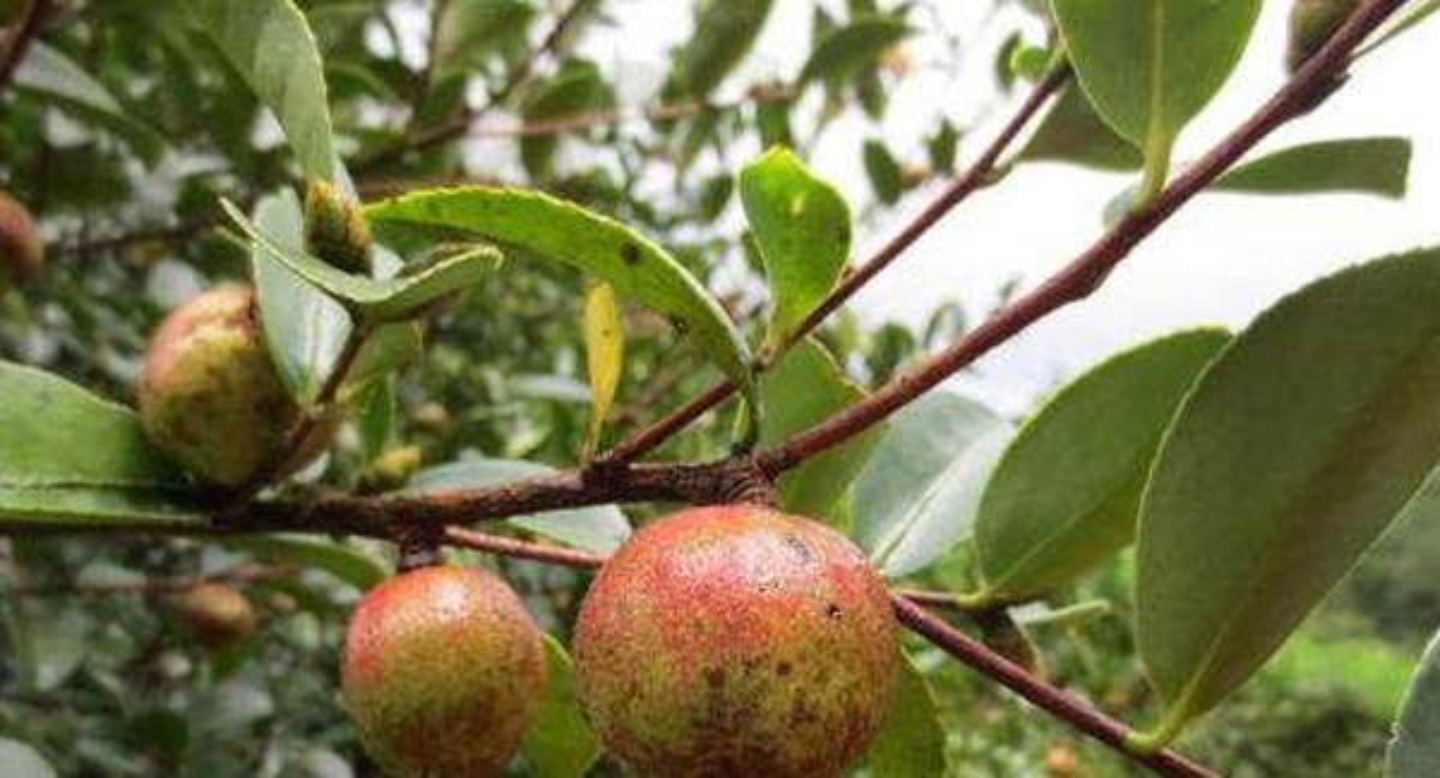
1. I'd like the distance from the camera to the camellia fruit located at (217, 390). A rough figure will do.
About 0.38 metres
2. How far apart, point to point, are the point at (1213, 563) and the brown branch located at (860, 274)? A rough figure will do.
About 0.06 metres
3. Estimate the distance from the camera to the brown branch located at (860, 274). A rough figure will do.
About 0.36 metres
4. For this image, determine the depth of the green leaf located at (582, 250). A rough figure will do.
About 0.33 metres
5. Measure the straight-line distance from the green leaf located at (582, 250) to the camellia fruit located at (217, 390). A rough figure will do.
About 0.08 metres
6. Find the distance between the point at (1232, 512) and the camera. A rough figure will do.
About 0.34 metres
7. Along the viewing direction, how far away is the point at (433, 529)? A rough figure will do.
About 0.37 metres
8. How far away from the viewer does the point at (1213, 563) sit? A rough figure will do.
About 0.34 metres
